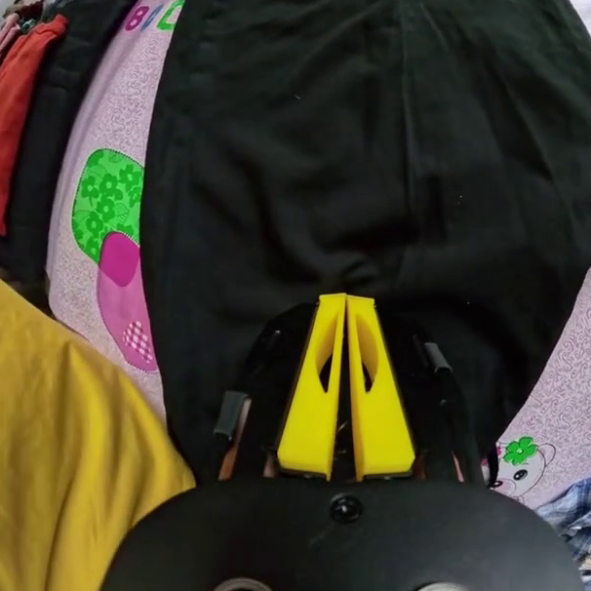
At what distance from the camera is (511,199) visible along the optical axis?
0.113 meters

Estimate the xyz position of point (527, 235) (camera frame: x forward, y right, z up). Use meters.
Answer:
(0.110, 0.122, 0.033)

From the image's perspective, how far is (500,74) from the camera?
0.334 feet

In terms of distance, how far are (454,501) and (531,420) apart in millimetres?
206

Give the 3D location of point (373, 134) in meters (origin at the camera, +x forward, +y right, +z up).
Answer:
(0.141, 0.043, 0.096)

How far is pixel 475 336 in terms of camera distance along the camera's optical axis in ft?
0.445

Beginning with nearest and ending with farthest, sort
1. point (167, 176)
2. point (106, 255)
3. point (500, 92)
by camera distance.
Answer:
1. point (500, 92)
2. point (167, 176)
3. point (106, 255)

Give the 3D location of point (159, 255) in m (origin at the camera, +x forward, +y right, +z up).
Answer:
(0.208, -0.110, 0.032)

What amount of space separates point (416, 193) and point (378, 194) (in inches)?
0.86

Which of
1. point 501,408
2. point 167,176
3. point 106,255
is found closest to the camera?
point 501,408

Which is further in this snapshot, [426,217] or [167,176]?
[167,176]

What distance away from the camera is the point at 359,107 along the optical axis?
0.460ft

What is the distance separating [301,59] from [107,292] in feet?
0.969

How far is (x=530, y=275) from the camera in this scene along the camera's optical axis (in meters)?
0.113

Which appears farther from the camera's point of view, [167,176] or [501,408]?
[167,176]

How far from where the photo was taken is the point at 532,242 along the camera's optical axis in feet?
0.356

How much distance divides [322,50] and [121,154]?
0.703 ft

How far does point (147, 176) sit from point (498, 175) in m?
0.253

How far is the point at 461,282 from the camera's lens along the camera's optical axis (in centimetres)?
13.1

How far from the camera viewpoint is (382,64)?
5.08 inches

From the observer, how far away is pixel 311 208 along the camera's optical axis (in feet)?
0.532

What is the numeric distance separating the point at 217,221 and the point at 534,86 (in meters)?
0.231

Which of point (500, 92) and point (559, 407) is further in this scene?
point (559, 407)
